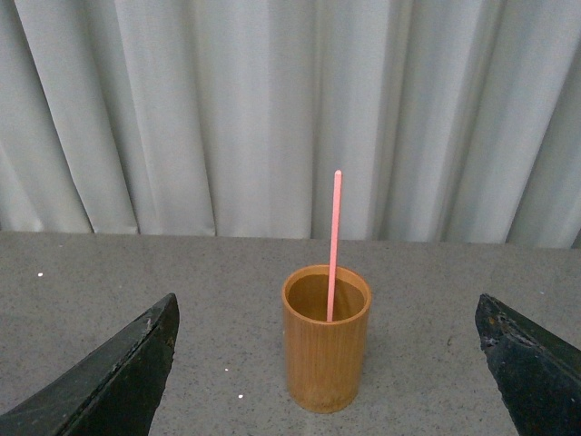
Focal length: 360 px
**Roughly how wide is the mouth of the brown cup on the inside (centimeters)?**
7 centimetres

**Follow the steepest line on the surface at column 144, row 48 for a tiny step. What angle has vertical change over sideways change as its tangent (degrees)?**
90 deg

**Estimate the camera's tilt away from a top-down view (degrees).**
60 deg

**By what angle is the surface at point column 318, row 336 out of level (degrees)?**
88 deg

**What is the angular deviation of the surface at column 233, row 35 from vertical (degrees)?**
1 deg

